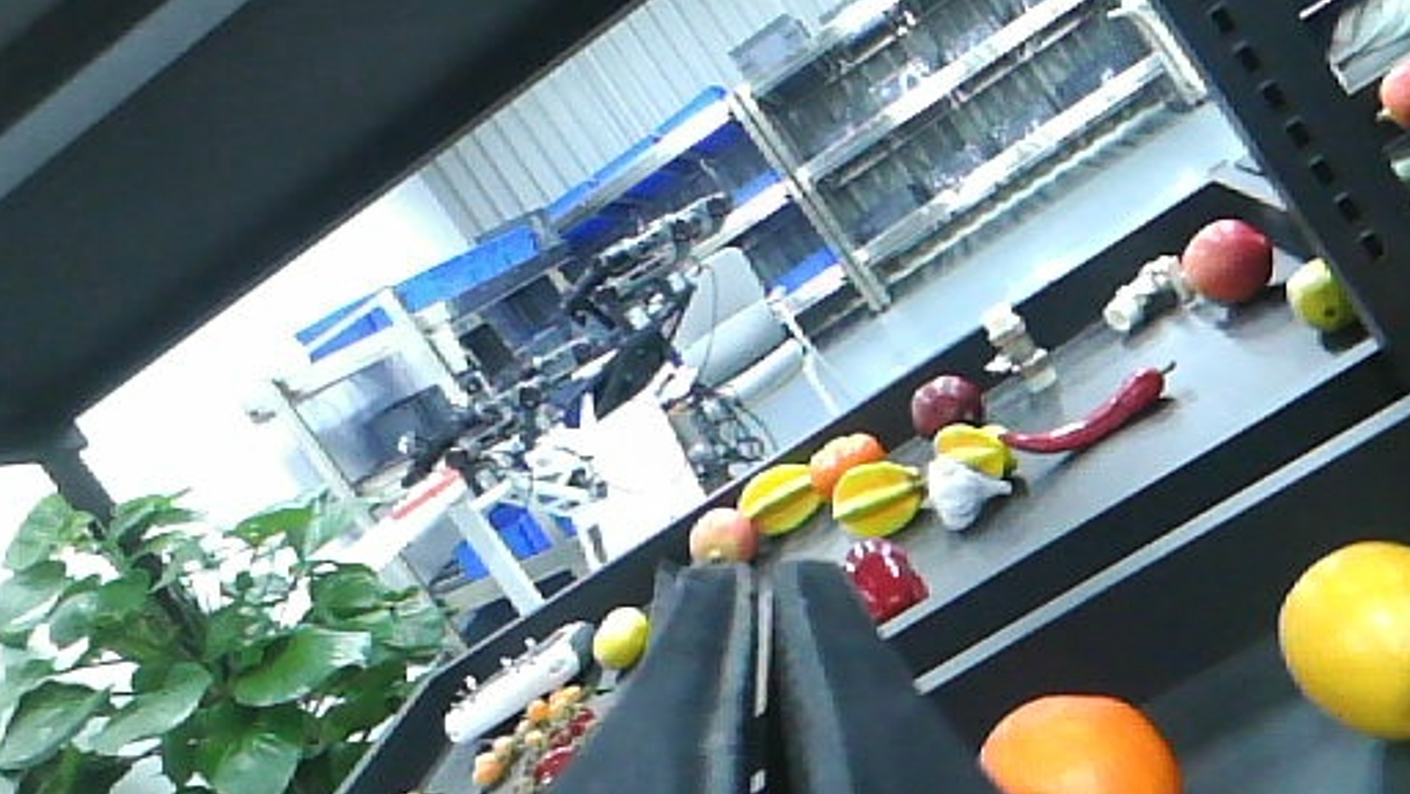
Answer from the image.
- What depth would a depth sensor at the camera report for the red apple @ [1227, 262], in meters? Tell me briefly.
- Estimated at 1.28 m.
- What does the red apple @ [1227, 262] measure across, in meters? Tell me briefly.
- 0.08 m wide.
